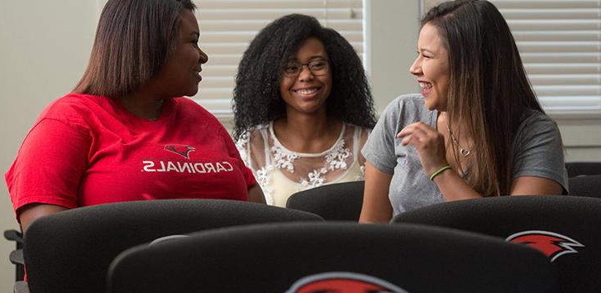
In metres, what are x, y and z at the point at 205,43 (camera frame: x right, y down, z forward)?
(-0.49, -0.53, 4.42)

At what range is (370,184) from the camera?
8.61 ft

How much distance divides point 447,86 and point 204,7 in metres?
2.25

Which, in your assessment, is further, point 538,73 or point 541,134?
point 538,73

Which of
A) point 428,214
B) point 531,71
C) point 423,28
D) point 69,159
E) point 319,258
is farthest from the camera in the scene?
point 531,71

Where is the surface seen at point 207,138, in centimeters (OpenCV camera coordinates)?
(-26, -2, 244)

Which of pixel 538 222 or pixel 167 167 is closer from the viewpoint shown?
pixel 538 222

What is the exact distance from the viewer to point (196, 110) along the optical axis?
100 inches

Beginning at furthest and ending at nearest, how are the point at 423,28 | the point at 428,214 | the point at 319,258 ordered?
the point at 423,28, the point at 428,214, the point at 319,258

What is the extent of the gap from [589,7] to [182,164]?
10.4ft

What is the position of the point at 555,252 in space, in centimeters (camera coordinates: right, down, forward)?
(44, 18, 148)

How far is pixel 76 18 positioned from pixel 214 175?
7.47 ft

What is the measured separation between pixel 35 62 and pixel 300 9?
1.36m

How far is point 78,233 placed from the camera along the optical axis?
1438 mm

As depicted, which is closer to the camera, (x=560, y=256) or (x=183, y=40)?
(x=560, y=256)

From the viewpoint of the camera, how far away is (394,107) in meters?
2.60

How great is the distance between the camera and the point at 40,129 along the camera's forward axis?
2078mm

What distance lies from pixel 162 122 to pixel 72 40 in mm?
2086

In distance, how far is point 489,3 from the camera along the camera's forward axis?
243cm

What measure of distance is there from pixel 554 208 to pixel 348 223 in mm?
611

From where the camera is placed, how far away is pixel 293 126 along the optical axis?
12.1 feet

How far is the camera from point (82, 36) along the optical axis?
14.0ft

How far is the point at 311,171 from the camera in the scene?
11.6 ft
